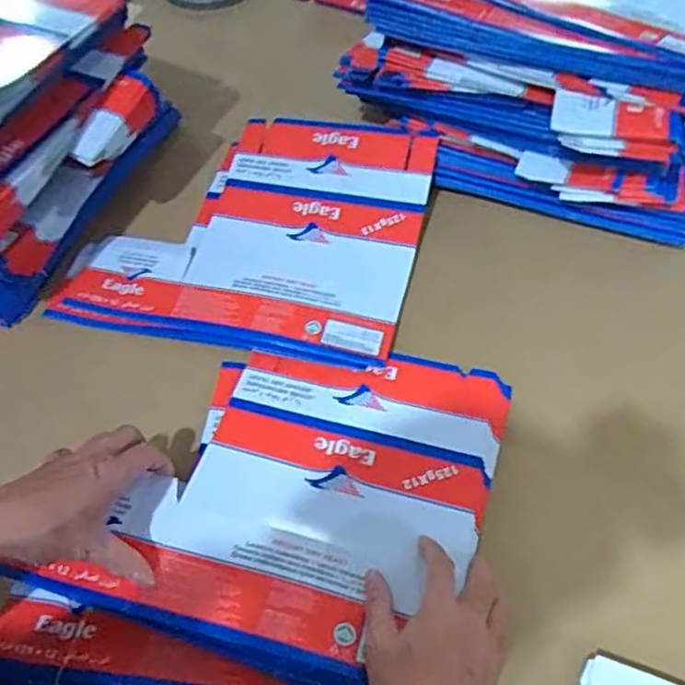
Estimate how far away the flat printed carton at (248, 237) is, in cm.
70.2
